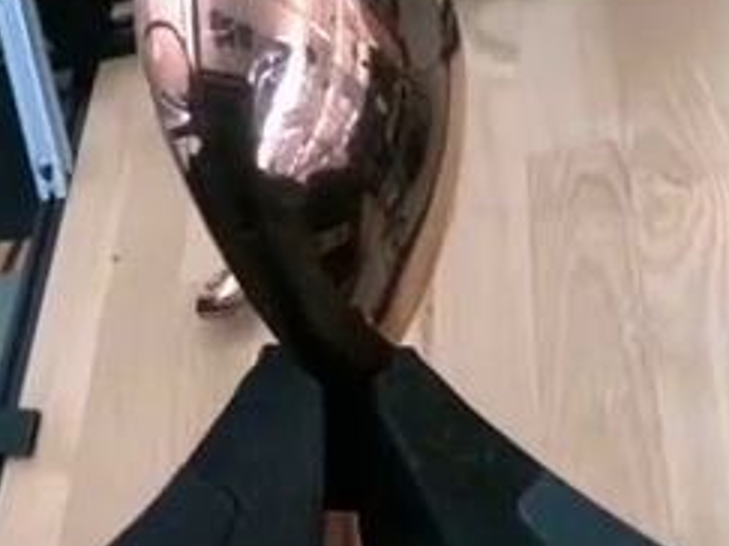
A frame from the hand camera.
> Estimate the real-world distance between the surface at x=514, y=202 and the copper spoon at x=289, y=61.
They're about 15.9 inches apart.
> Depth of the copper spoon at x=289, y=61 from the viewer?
Roughly 3.6 inches from the viewpoint.
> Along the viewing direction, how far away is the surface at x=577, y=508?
Somewhere near 2.9 inches.
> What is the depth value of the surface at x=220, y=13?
It's 3.5 inches away.
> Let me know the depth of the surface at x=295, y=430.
It's about 3.2 inches away.
